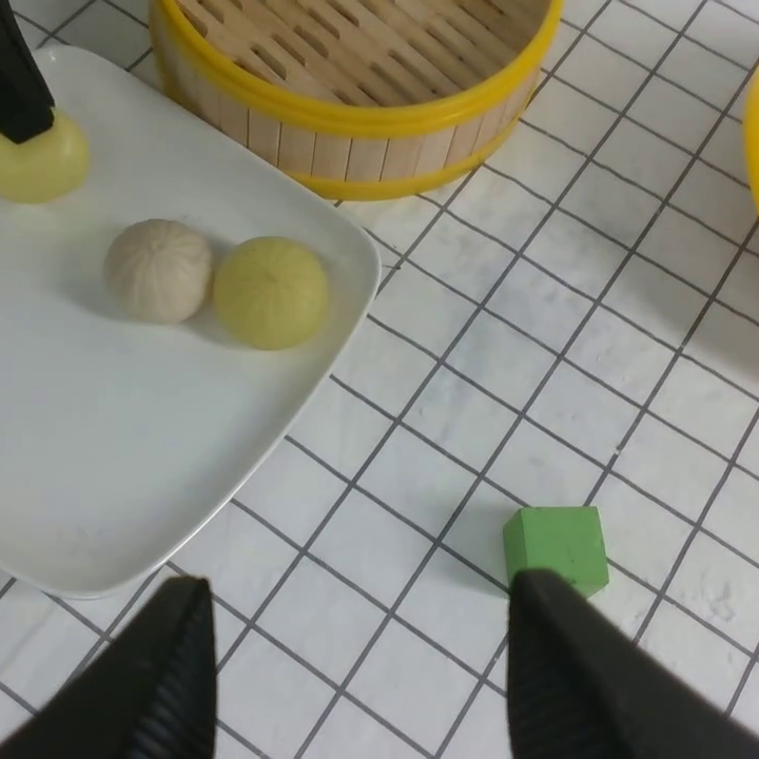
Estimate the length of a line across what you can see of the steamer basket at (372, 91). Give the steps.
Real span ≈ 18.8 cm
Opposite edges: (177, 99), (528, 99)
Span in pixels = 528 - 177 = 351 px
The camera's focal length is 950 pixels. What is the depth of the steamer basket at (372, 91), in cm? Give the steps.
Depth = focal length · real span / span in pixels = 950 · 18.8 / 351 = 50.9 cm
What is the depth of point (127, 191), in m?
0.506
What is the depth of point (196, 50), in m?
0.476
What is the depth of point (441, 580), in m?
0.435
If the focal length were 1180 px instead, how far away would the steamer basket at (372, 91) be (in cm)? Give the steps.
Depth = focal length · real span / span in pixels = 1180 · 18.8 / 351 = 63.2 cm
